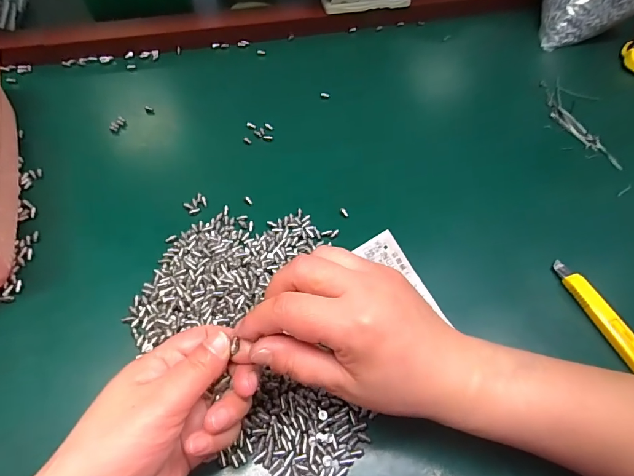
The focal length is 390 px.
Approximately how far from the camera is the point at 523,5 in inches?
23.13

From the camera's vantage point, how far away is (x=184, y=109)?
458mm

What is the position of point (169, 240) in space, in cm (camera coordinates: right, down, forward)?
(-13.2, 0.2, 35.3)

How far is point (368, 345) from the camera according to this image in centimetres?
18.9

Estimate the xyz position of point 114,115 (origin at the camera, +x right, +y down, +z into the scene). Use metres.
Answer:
(-0.227, -0.138, 0.446)

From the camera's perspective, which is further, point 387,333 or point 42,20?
point 42,20

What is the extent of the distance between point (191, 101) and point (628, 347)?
0.491 metres

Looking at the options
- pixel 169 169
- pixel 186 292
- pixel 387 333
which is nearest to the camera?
pixel 387 333

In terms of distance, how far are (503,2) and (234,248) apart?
57.2cm

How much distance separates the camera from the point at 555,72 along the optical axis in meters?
0.521

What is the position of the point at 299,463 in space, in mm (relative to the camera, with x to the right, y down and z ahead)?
(-11, 147, 255)

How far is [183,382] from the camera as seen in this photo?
207mm

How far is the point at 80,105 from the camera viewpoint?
1.493ft

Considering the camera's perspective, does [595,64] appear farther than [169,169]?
Yes

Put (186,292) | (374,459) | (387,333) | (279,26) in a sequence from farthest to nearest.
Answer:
1. (279,26)
2. (186,292)
3. (374,459)
4. (387,333)

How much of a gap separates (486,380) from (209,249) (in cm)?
23.5

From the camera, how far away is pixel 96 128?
43.2 cm

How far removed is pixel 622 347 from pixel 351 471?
230 millimetres

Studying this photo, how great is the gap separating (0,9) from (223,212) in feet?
1.424

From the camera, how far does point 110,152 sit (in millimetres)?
417

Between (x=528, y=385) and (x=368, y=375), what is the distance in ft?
0.293

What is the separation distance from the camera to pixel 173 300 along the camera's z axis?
31.1 cm
